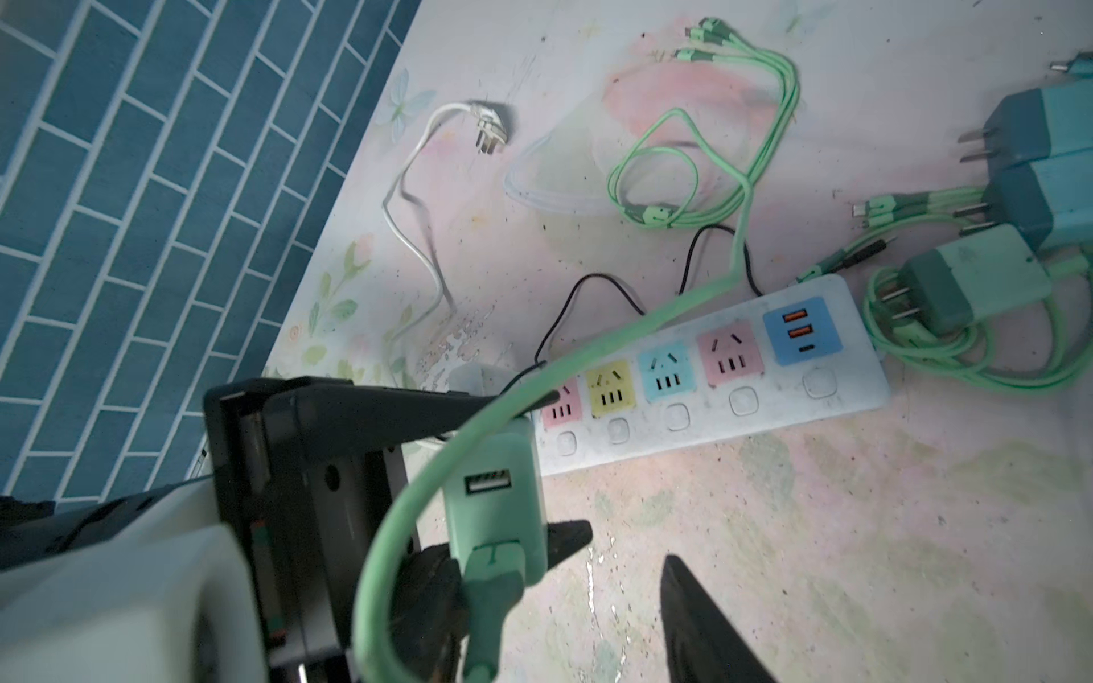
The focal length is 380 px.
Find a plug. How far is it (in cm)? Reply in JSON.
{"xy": [981, 276], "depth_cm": 20.2}
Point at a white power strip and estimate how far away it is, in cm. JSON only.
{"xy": [772, 363], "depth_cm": 24.3}
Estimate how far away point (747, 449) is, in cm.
26.6
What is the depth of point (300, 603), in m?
0.103
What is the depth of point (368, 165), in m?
0.547
